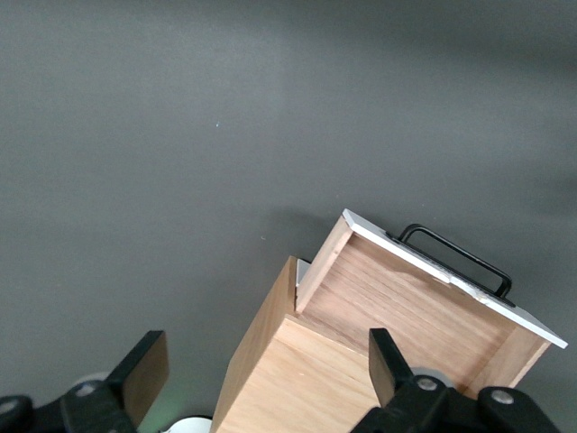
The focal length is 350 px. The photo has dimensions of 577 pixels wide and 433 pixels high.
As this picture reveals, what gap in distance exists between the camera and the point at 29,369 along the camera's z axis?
705 mm

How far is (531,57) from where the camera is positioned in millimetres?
522

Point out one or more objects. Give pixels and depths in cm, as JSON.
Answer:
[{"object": "open drawer", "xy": [406, 302], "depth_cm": 50.0}]

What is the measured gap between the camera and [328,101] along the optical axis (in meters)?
0.548

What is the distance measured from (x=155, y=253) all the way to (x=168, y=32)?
0.362 m

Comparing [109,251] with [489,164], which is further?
[109,251]

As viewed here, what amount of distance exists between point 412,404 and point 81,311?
2.383ft

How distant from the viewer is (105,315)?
0.665m

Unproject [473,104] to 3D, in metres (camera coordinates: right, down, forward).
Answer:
(0.286, -0.182, 0.544)

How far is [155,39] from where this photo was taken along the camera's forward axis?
0.530 m

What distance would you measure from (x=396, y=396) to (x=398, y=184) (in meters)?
0.515

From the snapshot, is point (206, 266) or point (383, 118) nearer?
point (383, 118)

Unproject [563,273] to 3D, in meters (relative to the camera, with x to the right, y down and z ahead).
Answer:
(0.482, 0.095, 0.614)

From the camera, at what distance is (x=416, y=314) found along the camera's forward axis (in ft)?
1.655

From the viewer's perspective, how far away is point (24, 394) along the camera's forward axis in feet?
2.374

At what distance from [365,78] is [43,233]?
61.5 centimetres

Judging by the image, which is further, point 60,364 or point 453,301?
point 60,364

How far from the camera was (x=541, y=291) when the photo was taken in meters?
0.624
